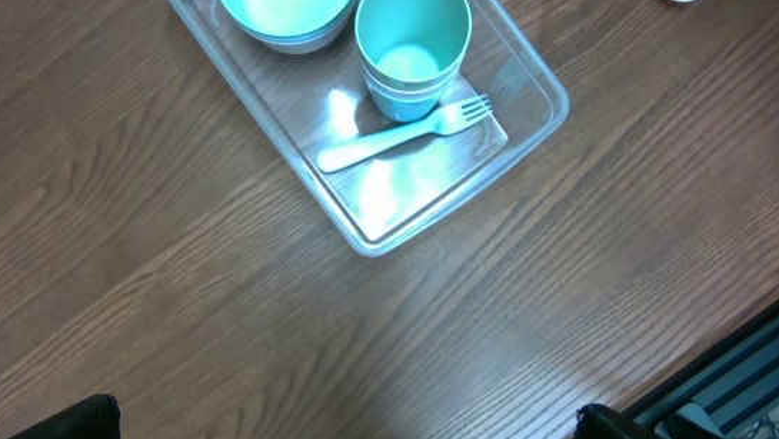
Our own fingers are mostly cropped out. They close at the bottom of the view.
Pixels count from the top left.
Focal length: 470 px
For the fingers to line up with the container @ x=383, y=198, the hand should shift 3cm right.
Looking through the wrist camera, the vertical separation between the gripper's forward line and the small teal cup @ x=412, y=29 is 7cm up.
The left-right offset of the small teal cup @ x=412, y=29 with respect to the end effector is 5cm right.
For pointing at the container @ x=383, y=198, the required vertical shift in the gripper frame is down.
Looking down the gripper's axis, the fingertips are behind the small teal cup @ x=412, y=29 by 33cm.
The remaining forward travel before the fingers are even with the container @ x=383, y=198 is 33cm.
